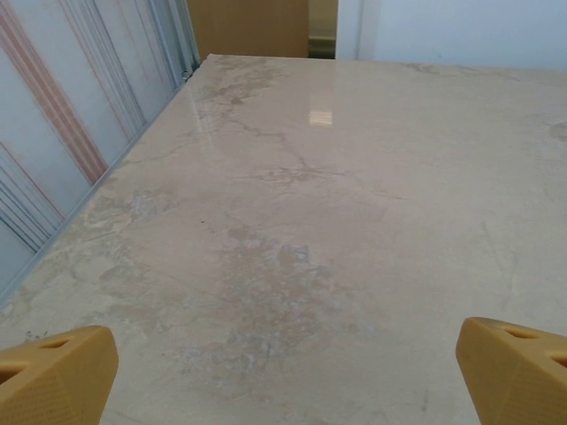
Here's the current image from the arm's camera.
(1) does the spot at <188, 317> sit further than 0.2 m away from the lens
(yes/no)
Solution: yes
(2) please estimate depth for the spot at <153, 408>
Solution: Close to 0.214 m.
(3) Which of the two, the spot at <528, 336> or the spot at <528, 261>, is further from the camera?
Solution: The more distant is the spot at <528, 261>.
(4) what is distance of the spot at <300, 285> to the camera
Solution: It's roughly 0.264 m from the lens.
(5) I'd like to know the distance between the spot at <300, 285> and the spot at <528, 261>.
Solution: 0.176 m
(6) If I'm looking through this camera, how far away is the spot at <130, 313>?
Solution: It's about 0.259 m away.
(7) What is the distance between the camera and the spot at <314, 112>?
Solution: 0.417 m, roughly.
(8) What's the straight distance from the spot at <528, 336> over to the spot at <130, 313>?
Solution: Around 0.253 m.
